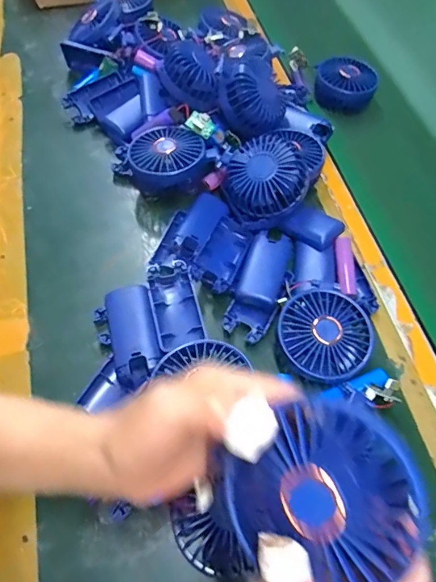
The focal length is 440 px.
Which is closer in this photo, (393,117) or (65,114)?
(65,114)

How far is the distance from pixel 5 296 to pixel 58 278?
0.06 metres

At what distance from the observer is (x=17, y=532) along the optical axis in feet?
1.13

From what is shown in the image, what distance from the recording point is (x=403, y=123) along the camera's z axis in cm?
72.5

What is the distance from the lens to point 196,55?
1.805 feet

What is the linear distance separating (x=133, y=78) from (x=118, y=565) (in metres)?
0.58

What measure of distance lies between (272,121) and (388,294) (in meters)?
0.26

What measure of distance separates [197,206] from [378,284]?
0.22 m

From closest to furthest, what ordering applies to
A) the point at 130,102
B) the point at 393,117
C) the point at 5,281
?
1. the point at 5,281
2. the point at 130,102
3. the point at 393,117

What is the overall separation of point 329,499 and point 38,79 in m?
0.71

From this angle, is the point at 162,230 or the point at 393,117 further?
the point at 393,117

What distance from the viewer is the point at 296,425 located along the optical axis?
20.2cm

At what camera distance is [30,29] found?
2.443 ft

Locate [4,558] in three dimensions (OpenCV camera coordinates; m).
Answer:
(-0.163, 0.204, 0.337)

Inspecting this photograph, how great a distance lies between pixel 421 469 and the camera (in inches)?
14.99

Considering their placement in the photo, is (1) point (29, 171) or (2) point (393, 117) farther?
(2) point (393, 117)

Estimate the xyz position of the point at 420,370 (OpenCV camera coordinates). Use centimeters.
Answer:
(19.8, 7.8, 43.2)

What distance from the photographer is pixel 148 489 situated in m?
0.24

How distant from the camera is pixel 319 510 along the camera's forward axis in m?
0.18

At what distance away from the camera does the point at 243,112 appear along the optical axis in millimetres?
524

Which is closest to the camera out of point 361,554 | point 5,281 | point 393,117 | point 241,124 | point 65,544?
point 361,554

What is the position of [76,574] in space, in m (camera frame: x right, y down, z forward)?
(-0.108, 0.216, 0.337)

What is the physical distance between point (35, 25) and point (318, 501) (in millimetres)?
857
